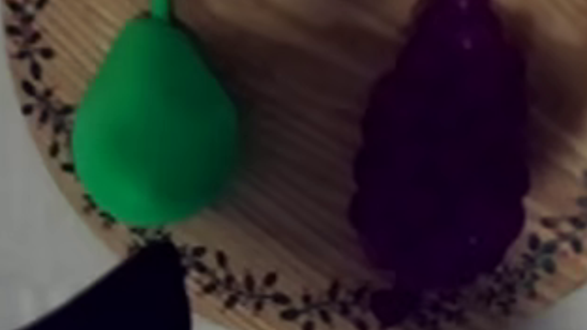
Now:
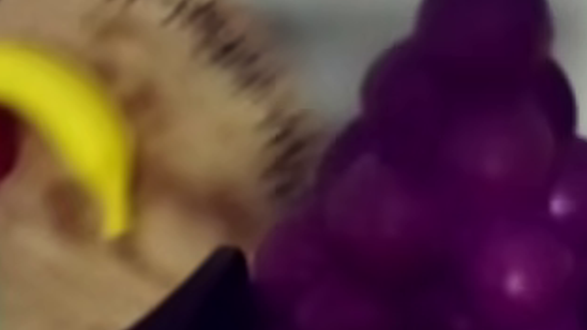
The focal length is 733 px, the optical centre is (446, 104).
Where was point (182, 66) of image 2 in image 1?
out of view
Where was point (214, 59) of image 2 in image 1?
out of view
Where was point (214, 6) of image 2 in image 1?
out of view
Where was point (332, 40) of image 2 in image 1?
out of view
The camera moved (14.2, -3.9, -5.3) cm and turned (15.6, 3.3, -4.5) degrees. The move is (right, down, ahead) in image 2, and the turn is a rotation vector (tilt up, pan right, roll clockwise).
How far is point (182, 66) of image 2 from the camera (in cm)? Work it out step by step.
Match in image 1: out of view, so can't triangulate
Depth by eye ≈ 32.0 cm
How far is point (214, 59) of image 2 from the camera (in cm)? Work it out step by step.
Match in image 1: out of view, so can't triangulate
Depth by eye ≈ 31.9 cm
